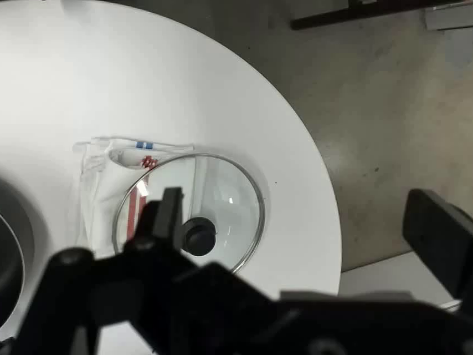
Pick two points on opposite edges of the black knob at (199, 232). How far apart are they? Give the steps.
Physical span ≈ 5.6 cm
Opposite edges: (199, 217), (199, 255)
Span in the image = 255 - 217 = 38 px
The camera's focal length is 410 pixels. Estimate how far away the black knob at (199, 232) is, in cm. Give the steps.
Depth = focal length × physical span / span in the image = 410 × 5.6 / 38 = 60.4 cm
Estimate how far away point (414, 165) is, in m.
1.653
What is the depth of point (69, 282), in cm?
10.0
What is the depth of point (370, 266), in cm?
169.4
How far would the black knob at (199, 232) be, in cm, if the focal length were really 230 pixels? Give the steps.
Depth = focal length × physical span / span in the image = 230 × 5.6 / 38 = 33.9 cm
